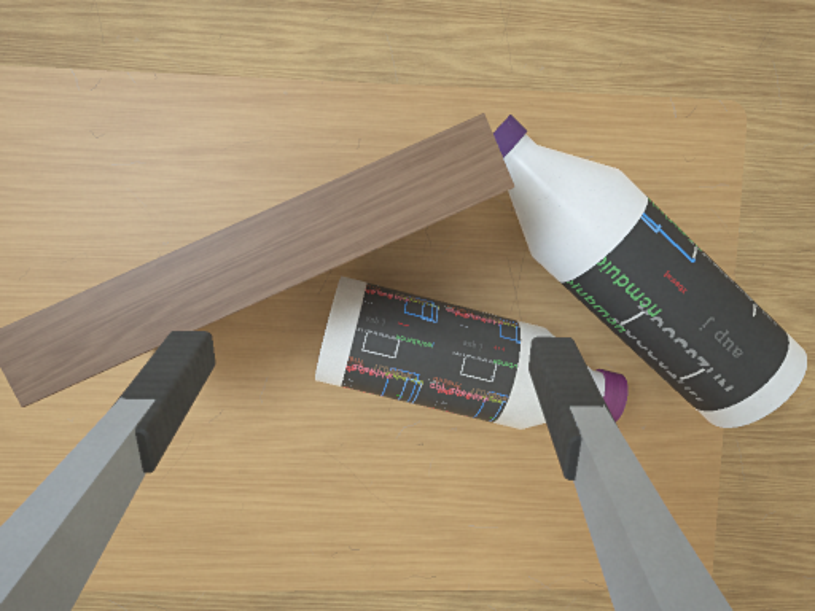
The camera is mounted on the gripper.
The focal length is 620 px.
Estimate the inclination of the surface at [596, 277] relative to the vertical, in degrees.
46°

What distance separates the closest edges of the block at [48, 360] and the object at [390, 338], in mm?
6 mm

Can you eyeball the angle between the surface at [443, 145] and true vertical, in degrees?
90°

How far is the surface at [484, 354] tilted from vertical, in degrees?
70°

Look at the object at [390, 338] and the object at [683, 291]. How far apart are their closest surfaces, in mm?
14 mm

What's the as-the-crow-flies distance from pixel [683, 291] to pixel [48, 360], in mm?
299 mm

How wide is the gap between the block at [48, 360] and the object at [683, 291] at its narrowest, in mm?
12 mm

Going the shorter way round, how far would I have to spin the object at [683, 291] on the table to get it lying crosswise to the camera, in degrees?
42°

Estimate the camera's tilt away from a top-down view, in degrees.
6°

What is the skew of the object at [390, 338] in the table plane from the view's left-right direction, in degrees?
14°

